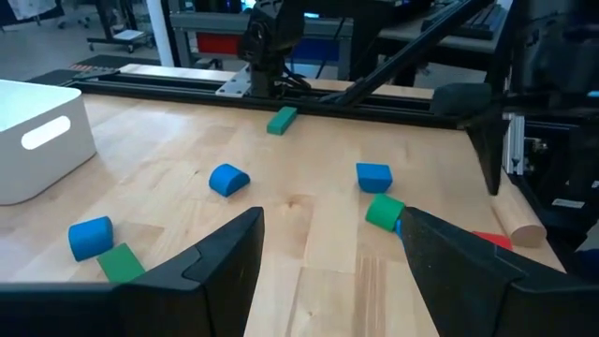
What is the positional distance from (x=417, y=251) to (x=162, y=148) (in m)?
0.404

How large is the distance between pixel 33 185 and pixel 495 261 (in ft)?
1.392

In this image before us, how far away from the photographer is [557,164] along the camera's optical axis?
485 mm

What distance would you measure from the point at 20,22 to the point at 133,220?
6.382m

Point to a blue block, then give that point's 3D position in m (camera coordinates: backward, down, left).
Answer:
[373,175], at (-0.343, 0.004, -0.081)

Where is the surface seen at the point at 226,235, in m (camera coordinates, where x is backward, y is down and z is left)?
(-0.082, 0.017, 0.020)

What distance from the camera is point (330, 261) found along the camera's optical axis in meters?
0.271

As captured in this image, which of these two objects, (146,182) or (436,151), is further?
(436,151)

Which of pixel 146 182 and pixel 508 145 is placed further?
pixel 508 145

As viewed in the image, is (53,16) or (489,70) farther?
(53,16)

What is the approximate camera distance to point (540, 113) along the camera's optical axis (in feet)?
0.892

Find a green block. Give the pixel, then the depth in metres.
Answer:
[384,211], 0.303 metres

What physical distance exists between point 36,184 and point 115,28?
4.898 metres

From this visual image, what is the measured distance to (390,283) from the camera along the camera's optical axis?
0.254 metres

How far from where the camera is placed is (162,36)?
2261mm

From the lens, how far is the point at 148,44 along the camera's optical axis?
3.947 m

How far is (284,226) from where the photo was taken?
12.04 inches

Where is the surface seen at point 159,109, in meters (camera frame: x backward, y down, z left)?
(-0.521, -0.107, 0.246)

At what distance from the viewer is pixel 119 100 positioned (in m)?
0.547
